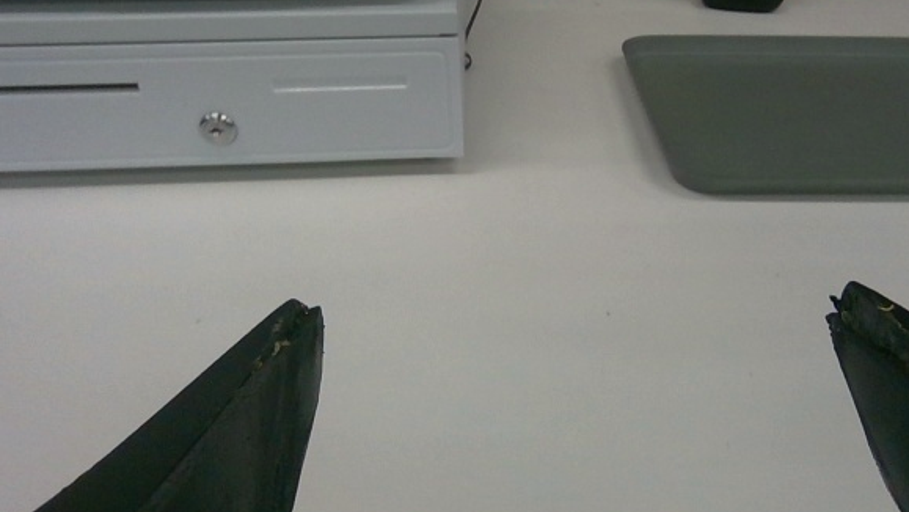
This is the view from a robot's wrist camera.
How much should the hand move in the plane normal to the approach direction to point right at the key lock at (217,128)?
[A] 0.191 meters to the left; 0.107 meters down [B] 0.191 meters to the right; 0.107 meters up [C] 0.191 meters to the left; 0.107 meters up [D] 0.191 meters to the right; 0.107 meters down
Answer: [A] 0.191 meters to the left; 0.107 meters down
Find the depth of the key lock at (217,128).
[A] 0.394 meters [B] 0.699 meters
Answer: [A] 0.394 meters
